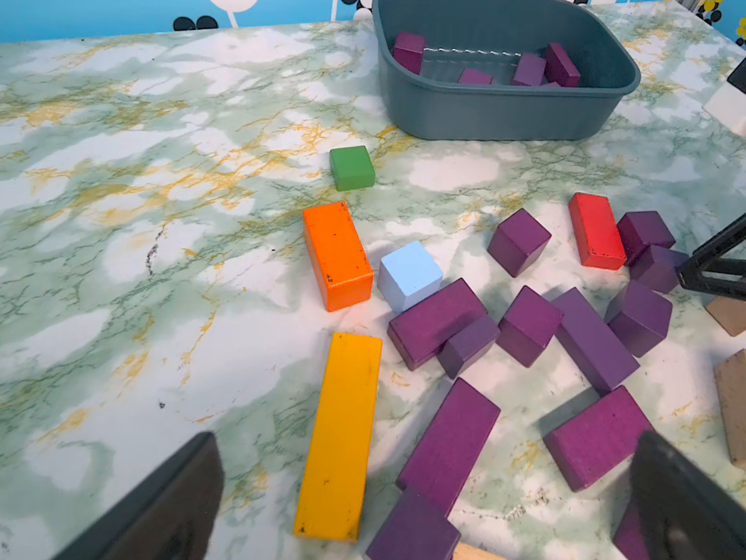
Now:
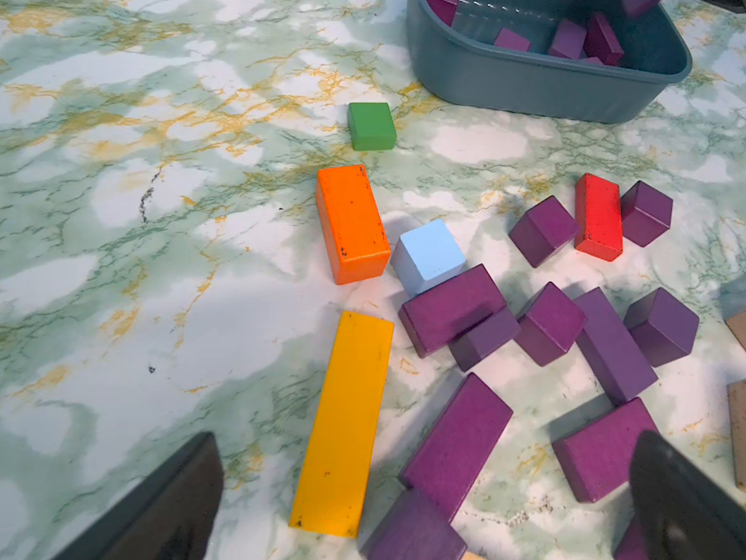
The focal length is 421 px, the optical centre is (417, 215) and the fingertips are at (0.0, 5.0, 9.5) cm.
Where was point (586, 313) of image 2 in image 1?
[563, 312]
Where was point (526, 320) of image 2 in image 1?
[506, 324]
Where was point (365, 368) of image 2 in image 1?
[357, 383]
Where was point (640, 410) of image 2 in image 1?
[624, 396]
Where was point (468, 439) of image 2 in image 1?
[459, 439]
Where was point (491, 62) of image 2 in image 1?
[456, 98]
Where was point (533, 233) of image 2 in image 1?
[507, 245]
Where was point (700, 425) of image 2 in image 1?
[689, 408]
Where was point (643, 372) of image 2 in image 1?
[624, 361]
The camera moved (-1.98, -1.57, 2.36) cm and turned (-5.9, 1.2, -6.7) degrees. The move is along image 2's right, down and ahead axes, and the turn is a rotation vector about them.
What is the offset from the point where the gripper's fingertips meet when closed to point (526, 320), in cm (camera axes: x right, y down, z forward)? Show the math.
Match in image 1: (506, 324)
Lens distortion: small
Without the rotation = (506, 324) rotated by (5.9, -1.2, 6.7) degrees = (485, 287)
Disparity in x = 485 − 526 = -41 px
Pixels from centre = 485 − 417 = 68 px
Depth = (focal length × move right − pixels from centre × move ahead) ÷ disparity = (421 × (-1.98) − 68 × 2.36) ÷ (-41) = (-833.58 − 160.48) ÷ (-41) = -994.06 ÷ (-41) = 24.2 cm
Right of the camera ≈ 6.3 cm
Down from the camera ≈ 5.7 cm
Offset = (right, down, depth) − fingertips = (6.3, 5.7, 24.2) − (0.0, 5.0, 9.5) = (6.3, 0.7, 14.7) cm
If I closed now, would that point be between the fingertips? no
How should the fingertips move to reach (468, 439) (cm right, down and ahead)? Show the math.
Match in image 1: (459, 439)
Lens distortion: small
Without the rotation = (459, 439) rotated by (5.9, -1.2, 6.7) degrees = (426, 389)
Disparity in y = 389 − 439 = -50 px
Pixels from centre = 389 − 215 = 174 px
Depth = (focal length × move down − pixels from centre × move ahead) ÷ disparity = (421 × (-1.57) − 174 × 2.36) ÷ (-50) = (-660.97 − 410.64) ÷ (-50) = -1071.61 ÷ (-50) = 21.4 cm
Right of the camera ≈ 2.6 cm
Down from the camera ≈ 10.7 cm
Offset = (right, down, depth) − fingertips = (2.6, 10.7, 21.4) − (0.0, 5.0, 9.5) = (2.6, 5.7, 11.9) cm
If I closed now, would that point be between the fingertips? no
